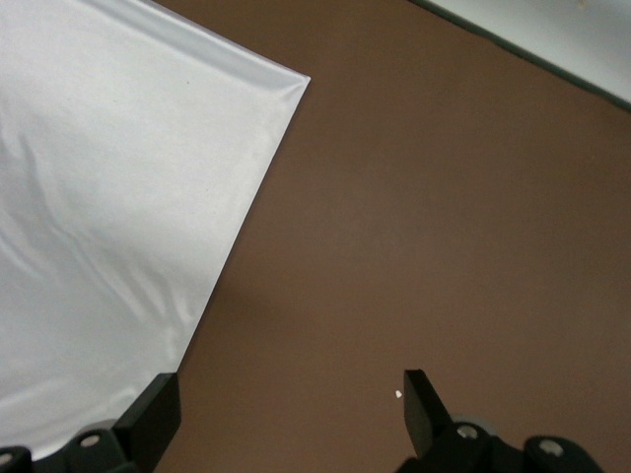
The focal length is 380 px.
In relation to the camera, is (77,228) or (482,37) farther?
(482,37)

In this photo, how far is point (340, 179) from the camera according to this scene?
1.762 feet

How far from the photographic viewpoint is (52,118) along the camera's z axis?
506 mm

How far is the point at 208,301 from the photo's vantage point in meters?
0.523

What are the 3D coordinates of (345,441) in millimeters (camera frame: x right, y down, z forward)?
(39, 290, 539)

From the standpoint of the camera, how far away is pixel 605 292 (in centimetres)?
56.9

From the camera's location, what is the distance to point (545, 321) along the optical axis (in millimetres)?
562

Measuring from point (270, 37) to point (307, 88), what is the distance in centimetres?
8.6

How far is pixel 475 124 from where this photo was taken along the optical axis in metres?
0.552

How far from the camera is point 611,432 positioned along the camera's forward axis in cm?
57.1

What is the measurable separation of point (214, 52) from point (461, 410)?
0.617m

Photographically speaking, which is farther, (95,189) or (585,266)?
(585,266)

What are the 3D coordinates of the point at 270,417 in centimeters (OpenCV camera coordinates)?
(-6.6, 25.1, 53.0)

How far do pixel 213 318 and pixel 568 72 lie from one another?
0.630 m

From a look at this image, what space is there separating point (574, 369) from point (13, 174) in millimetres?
839

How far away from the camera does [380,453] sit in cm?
54.2

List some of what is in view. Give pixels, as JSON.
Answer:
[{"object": "crumb", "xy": [397, 393]}]
